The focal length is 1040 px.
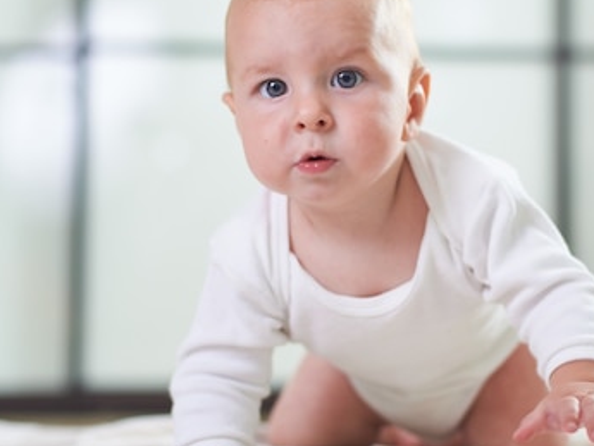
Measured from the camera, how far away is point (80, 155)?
239cm

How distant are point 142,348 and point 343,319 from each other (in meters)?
1.28

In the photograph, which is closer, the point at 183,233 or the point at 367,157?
the point at 367,157

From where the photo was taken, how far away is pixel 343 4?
3.57 ft

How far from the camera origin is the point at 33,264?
2.41 meters

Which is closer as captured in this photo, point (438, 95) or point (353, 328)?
point (353, 328)

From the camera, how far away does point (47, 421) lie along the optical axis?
89.9 inches

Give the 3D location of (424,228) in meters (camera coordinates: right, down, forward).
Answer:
(0.15, 0.01, 1.24)

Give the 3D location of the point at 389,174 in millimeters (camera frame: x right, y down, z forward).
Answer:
(108, -56, 1210)

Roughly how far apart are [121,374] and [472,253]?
1.42 m

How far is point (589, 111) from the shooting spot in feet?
7.97

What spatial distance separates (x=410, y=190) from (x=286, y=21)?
0.28 m

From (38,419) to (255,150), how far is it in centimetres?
140

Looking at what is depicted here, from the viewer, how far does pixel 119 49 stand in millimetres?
2425

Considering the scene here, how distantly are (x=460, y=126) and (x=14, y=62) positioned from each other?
3.43 feet

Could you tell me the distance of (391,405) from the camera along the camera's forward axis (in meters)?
1.41

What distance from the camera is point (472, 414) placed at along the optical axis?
1.41 m

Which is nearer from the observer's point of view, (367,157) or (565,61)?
(367,157)

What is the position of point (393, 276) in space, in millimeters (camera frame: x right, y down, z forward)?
(114, 63, 1229)

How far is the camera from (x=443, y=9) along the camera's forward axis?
242cm

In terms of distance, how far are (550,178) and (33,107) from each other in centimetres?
121
